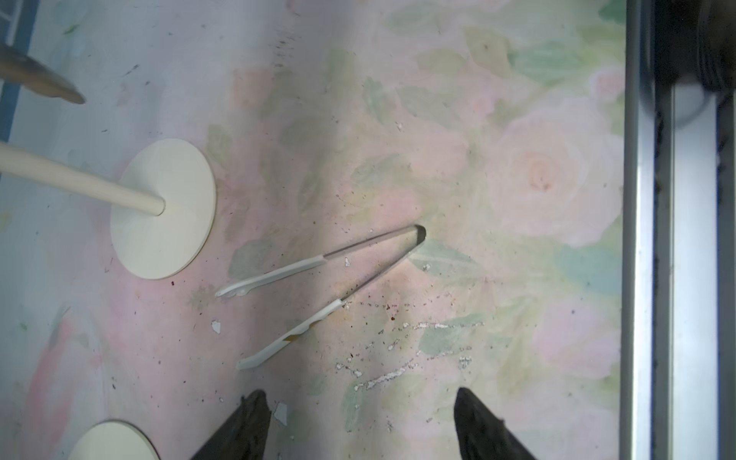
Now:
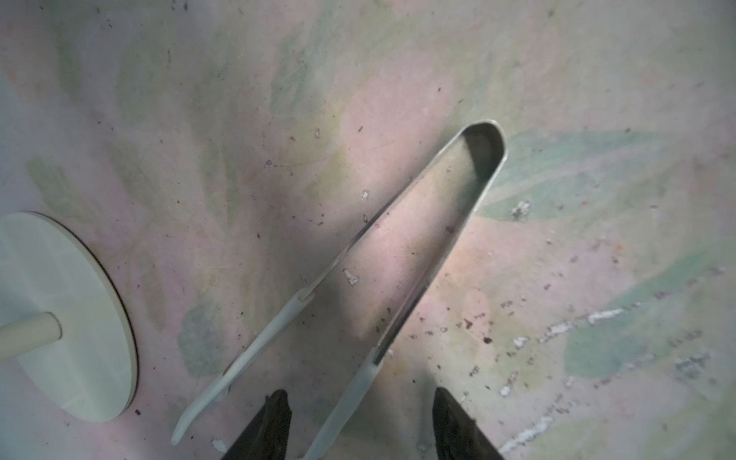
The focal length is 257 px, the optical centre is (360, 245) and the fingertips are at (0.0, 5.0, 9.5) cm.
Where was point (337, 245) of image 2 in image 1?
[348, 244]
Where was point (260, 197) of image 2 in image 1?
[325, 207]
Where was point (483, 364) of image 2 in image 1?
[386, 330]
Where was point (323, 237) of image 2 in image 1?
[344, 238]
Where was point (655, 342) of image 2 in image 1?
[455, 346]
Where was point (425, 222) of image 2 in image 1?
[390, 254]
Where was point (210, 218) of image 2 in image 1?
[295, 203]
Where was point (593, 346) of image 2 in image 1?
[433, 339]
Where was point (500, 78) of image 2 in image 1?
[437, 216]
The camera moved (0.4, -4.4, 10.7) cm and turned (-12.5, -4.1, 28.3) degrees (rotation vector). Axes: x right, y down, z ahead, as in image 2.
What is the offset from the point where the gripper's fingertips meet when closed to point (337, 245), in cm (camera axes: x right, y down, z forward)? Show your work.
Match in image 1: (348, 244)
Lens distortion: small
Without the rotation = (348, 244) rotated by (12.5, 4.1, -28.3) degrees = (353, 191)
Shift in y = 191 - 245 = -54 px
Pixels from centre = 191 - 245 = -54 px
Depth = (focal length · move down - pixels from centre · move ahead) / shift = (257 · (-4.4) - (-54) · 10.7) / (-54) = (-1130.8 - (-577.8)) / (-54) = -553 / (-54) = 10.2 cm
Right of the camera = (x - centre x) · depth / focal length = (337 - 360) · 10.2 / 257 = -0.9 cm
Down from the camera = (y - centre y) · depth / focal length = (245 - 245) · 10.2 / 257 = 0.0 cm
From the fingertips = (right, down, depth) - fingertips = (-0.9, 0.0, 10.2) - (0.0, 5.0, 9.5) = (-0.9, -5.0, 0.7) cm
Between the fingers? no
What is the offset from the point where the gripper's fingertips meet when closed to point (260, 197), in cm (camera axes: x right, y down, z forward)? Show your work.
Match in image 1: (325, 207)
Lens distortion: small, but non-square pixels can throw off triangulation
Depth ≈ 10.9 cm
Right of the camera = (x - centre x) · depth / focal length = (260 - 360) · 10.9 / 257 = -4.2 cm
Down from the camera = (y - centre y) · depth / focal length = (197 - 245) · 10.9 / 257 = -2.0 cm
From the fingertips = (right, down, depth) - fingertips = (-4.2, -2.0, 10.9) - (0.0, 5.0, 9.5) = (-4.2, -7.0, 1.4) cm
Between the fingers? no
